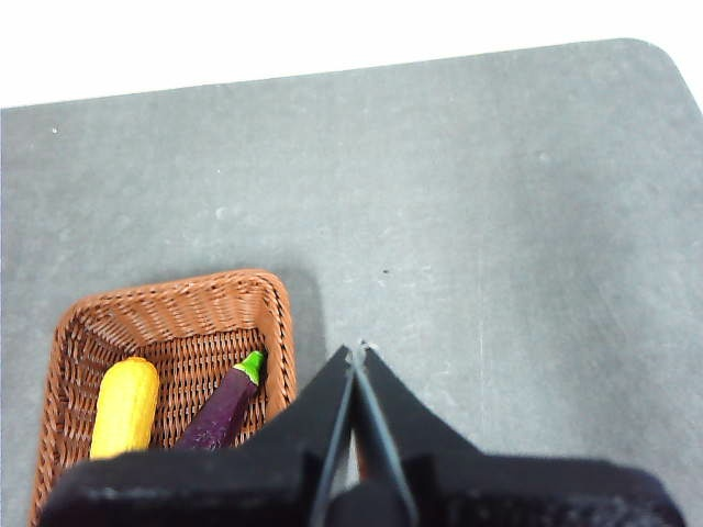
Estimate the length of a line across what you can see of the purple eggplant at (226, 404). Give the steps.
True span ≈ 3.1 cm
Opposite edges: (212, 394), (243, 416)
Span in the image = √((243 - 212)² + (416 - 394)²) = 38 px
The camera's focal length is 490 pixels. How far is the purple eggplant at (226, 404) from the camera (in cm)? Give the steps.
Depth = focal length · true span / span in the image = 490 · 3.1 / 38 = 40.0 cm
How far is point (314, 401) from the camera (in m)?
0.096
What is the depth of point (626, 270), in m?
0.479
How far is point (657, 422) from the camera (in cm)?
41.6
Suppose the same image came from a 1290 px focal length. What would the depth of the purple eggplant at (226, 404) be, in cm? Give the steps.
Depth = focal length · true span / span in the image = 1290 · 3.1 / 38 = 105.2 cm
